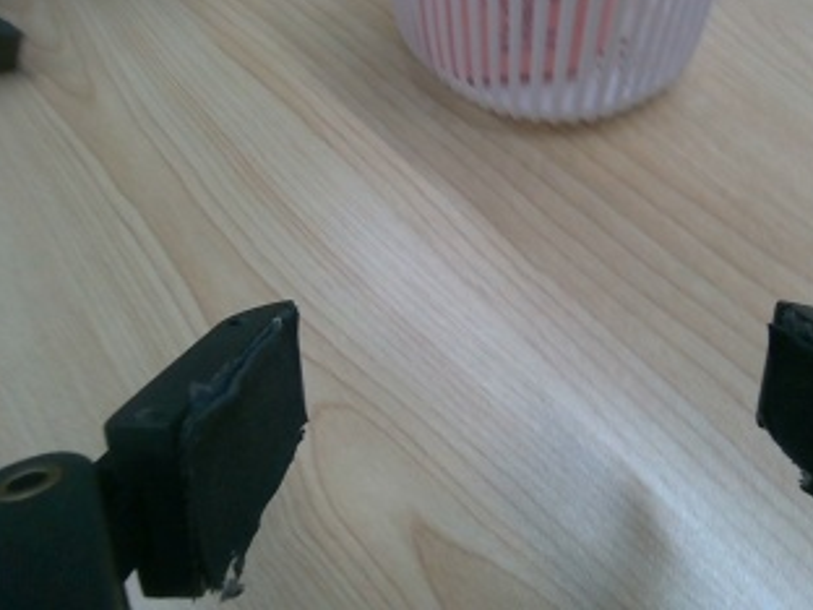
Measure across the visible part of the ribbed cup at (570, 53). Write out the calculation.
Actual span ≈ 9.9 cm
Edge pixels: (413, 53), (691, 53)
Span in the image = 691 − 413 = 278 px
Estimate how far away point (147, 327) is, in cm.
17.1
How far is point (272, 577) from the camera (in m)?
0.135
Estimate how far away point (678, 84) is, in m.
0.217
